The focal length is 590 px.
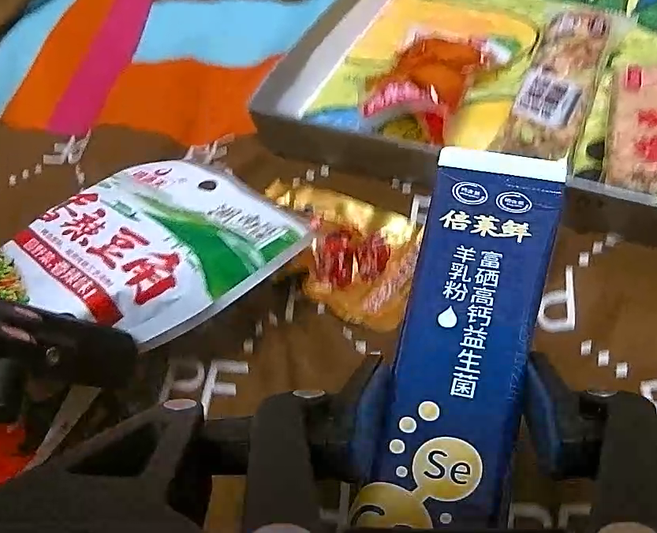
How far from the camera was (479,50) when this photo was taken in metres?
0.313

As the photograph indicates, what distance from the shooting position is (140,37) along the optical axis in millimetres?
411

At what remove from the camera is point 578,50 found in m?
0.280

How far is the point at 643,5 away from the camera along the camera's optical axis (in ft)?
1.114

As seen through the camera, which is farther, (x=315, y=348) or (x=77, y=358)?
(x=315, y=348)

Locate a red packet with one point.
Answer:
(425, 76)

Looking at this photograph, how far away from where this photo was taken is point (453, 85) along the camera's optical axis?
29.1cm

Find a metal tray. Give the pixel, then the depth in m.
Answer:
(416, 164), 0.277 m

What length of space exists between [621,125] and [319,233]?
0.154 metres

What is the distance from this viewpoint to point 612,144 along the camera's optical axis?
246 millimetres

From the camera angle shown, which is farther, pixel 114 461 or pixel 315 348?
pixel 315 348

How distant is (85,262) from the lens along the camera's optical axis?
187 mm

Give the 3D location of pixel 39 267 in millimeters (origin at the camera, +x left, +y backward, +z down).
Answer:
(98, -182, 2)

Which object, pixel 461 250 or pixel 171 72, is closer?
pixel 461 250

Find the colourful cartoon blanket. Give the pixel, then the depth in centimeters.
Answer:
(173, 30), 41.0 centimeters

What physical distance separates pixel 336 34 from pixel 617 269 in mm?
238

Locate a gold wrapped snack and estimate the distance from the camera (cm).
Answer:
(363, 262), 26.4 cm

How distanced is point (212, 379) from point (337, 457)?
0.139 meters

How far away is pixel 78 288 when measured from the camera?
17.8 centimetres

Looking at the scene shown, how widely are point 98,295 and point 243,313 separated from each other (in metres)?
0.080

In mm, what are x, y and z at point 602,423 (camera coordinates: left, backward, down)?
(-45, -89, 27)
